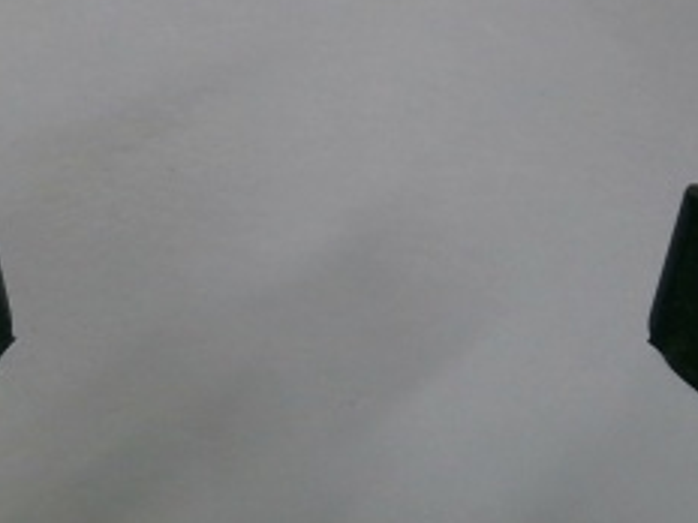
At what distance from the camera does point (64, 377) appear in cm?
14.9
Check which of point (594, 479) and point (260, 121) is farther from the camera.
point (260, 121)
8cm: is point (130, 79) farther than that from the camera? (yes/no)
yes
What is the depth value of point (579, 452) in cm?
16.7
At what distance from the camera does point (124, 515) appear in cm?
13.9
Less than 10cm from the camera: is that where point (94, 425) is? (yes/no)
no
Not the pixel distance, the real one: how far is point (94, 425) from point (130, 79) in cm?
10.2
